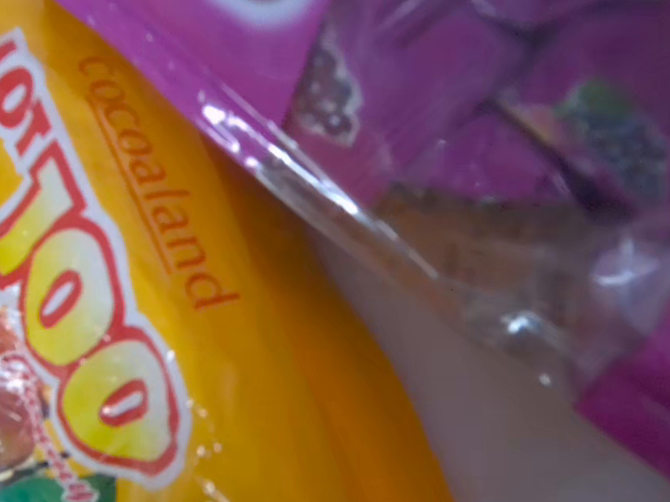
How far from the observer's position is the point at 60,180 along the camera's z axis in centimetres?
7.4

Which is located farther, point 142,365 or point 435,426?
point 435,426

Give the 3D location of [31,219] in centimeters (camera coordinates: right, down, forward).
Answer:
(-4.7, -0.5, 7.6)

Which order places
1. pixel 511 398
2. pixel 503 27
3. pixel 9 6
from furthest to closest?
pixel 511 398, pixel 9 6, pixel 503 27

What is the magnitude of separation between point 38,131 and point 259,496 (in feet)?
0.196

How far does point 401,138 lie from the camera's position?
6.3cm

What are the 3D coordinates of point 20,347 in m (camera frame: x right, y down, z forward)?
(-0.050, 0.014, 0.077)

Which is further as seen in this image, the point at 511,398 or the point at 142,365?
the point at 511,398

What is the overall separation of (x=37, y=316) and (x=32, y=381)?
0.010 meters

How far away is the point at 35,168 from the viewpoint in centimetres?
7.5

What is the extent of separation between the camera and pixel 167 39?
65 millimetres

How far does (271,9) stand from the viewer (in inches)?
2.38

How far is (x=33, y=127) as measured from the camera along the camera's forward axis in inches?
2.97

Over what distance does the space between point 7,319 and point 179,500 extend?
39mm

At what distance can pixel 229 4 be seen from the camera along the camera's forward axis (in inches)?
2.41

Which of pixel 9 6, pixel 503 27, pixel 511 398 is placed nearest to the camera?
pixel 503 27

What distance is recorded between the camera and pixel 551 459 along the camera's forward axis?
97 millimetres

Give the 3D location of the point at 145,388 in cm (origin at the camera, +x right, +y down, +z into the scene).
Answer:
(-2.7, 1.9, 7.2)

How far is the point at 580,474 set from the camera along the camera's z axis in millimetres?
95

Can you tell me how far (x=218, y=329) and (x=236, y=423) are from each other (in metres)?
0.013

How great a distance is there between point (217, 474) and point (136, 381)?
0.017 m
